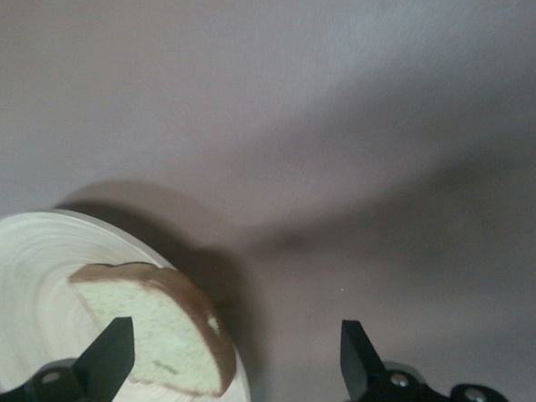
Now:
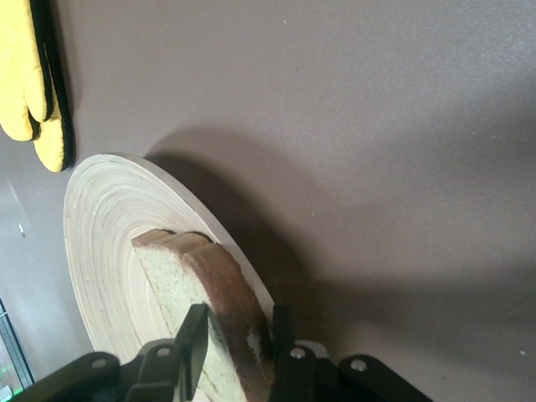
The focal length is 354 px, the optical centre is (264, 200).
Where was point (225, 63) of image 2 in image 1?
[136, 136]
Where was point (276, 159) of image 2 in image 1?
[184, 201]
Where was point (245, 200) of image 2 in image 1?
[161, 231]
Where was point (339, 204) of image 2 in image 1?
[231, 225]
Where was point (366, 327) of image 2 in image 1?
[258, 299]
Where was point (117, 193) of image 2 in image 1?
[37, 243]
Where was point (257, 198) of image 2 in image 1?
[171, 228]
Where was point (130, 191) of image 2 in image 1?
[55, 239]
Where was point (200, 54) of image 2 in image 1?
[112, 128]
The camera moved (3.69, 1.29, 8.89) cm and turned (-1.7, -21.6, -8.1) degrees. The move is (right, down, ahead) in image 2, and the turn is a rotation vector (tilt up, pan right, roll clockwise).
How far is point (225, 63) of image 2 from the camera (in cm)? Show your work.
In image 1: (136, 136)
Lens distortion: small
With the camera's turn undone = (136, 136) rotated by (1.7, 21.6, 8.1) degrees = (284, 121)
Shift in x = 284 - 225 = 59 px
Pixels from centre = 284 - 264 = 20 px
Depth = (focal length · move right - pixels from centre · move ahead) / shift = (354 · 3.69 - 20 · 8.89) / 59 = (1306.26 - 177.8) / 59 = 1128.46 / 59 = 19.1 cm
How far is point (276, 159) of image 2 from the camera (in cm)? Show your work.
In image 1: (184, 201)
Lens distortion: small
With the camera's turn undone = (184, 201) rotated by (1.7, 21.6, 8.1) degrees = (320, 189)
Shift in x = 320 - 276 = 44 px
Pixels from centre = 320 - 264 = 56 px
Depth = (focal length · move right - pixels from centre · move ahead) / shift = (354 · 3.69 - 56 · 8.89) / 44 = (1306.26 - 497.84) / 44 = 808.42 / 44 = 18.4 cm
